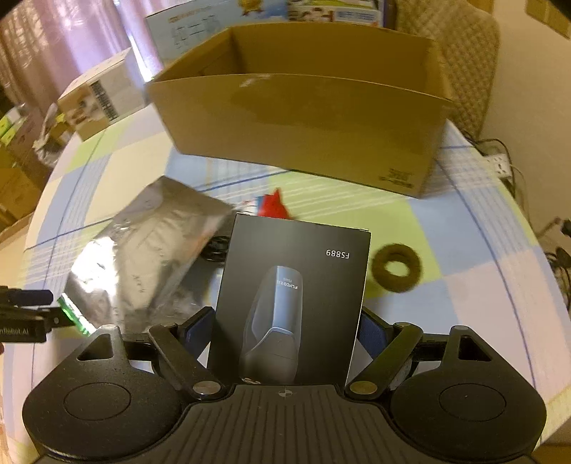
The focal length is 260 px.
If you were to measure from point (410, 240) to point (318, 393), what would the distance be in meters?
0.229

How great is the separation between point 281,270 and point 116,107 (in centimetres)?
58.3

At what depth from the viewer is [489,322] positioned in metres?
0.192

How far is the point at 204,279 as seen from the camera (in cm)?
25.6

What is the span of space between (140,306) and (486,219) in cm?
36.0

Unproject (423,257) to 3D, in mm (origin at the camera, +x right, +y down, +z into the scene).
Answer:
(134, 10, 237)

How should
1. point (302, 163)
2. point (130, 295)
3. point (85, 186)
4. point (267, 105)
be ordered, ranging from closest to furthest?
point (130, 295) → point (267, 105) → point (302, 163) → point (85, 186)

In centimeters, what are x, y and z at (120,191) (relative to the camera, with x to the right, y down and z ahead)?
(-24.9, -8.4, 34.4)

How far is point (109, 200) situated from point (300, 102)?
31.2 cm

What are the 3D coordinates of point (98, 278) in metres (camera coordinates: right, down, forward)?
(-0.146, 0.024, 0.171)

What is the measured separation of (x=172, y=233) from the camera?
21.4 centimetres

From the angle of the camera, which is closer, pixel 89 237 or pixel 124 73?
pixel 89 237

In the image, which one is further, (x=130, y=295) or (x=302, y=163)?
(x=302, y=163)

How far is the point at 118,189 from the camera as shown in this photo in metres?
0.348

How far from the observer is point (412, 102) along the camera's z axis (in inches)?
6.96

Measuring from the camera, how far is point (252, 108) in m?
0.245

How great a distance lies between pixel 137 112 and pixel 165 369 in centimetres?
59.5

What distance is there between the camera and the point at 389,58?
30.6 cm

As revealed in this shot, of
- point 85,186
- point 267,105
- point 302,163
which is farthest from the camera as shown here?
point 85,186

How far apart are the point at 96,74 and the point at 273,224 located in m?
0.568

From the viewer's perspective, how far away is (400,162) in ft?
0.785

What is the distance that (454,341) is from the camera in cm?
7.1

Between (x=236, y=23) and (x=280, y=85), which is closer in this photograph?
(x=280, y=85)
